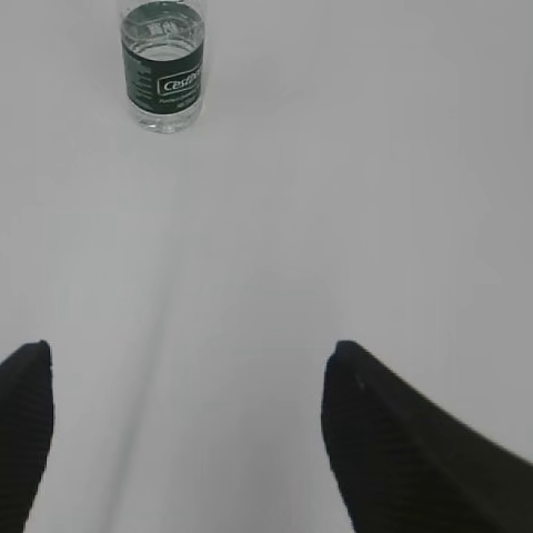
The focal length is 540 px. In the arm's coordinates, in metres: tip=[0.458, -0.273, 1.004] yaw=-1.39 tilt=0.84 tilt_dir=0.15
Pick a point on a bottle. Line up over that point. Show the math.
Bottle: pixel (161, 62)
Where the gripper would land: (164, 440)
Gap right in the picture ≈ -0.006 m
Gap up in the picture ≈ 0.246 m
Picture right, in the arm's axes = (cos(yaw), sin(yaw)) = (cos(-1.39), sin(-1.39)) = (0.180, -0.984)
Picture up, in the arm's axes = (-sin(yaw), cos(yaw)) = (0.984, 0.180)
Move = gap right × picture right + gap up × picture up = -0.006 × (0.180, -0.984) + 0.246 × (0.984, 0.180) = (0.241, 0.050) m
Goal = tip + move = (0.458, -0.273) + (0.241, 0.050) = (0.699, -0.223) m
Length of the move = √(0.241² + 0.050²) = 0.246 m
Lined up before moving (within 0.02 m)? 0.246 ≥ 0.02, so no
